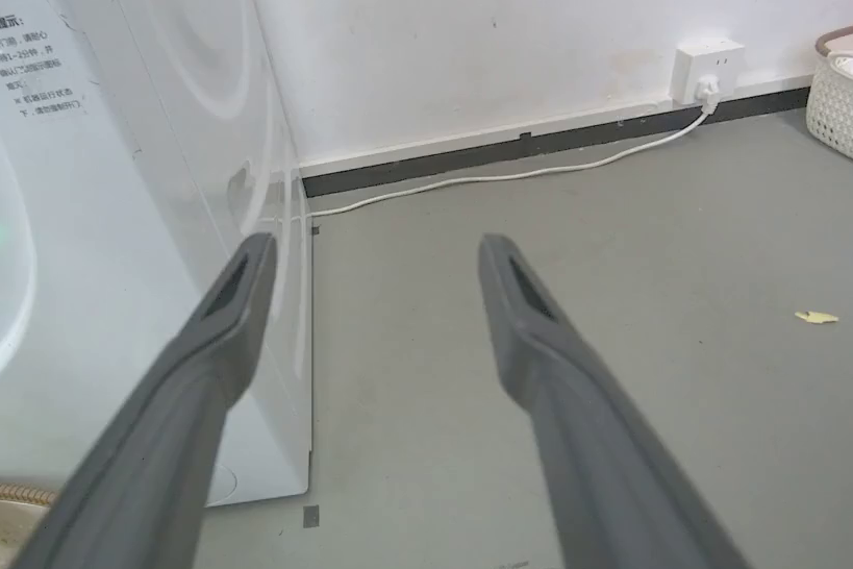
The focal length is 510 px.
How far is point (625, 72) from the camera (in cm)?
82.4
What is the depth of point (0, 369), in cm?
34.9
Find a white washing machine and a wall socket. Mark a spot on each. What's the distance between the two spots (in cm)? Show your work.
White washing machine: at (95, 163), depth ≈ 25.7 cm
Wall socket: at (704, 70), depth ≈ 80.8 cm
Gap across the image ≈ 71.9 cm
Depth gap = 80.8 - 25.7 = 55.1 cm
Distance = √(gap across the image² + depth gap²) = √(71.9² + 55.1²) = 90.6 cm
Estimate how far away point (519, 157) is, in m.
0.89
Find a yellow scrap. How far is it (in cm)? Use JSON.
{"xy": [817, 316], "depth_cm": 58.0}
